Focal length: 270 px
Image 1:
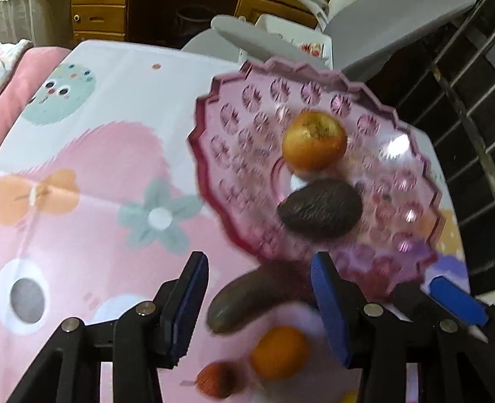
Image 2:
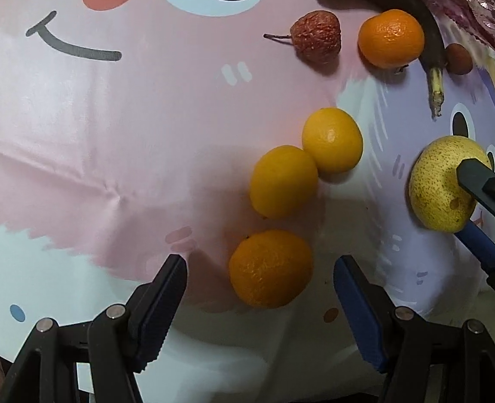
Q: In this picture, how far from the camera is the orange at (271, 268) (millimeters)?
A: 111 mm.
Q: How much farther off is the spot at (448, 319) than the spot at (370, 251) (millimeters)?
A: 66 mm.
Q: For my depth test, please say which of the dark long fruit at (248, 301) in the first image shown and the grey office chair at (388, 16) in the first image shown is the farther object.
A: The grey office chair.
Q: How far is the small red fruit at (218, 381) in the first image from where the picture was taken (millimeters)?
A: 154 mm.
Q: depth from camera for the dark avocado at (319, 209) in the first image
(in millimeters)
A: 215 mm.
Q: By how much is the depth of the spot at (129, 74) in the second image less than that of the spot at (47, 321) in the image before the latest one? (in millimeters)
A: 46 mm.
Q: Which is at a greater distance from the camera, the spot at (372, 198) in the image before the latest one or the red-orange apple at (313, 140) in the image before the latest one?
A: The spot at (372, 198) in the image before the latest one.
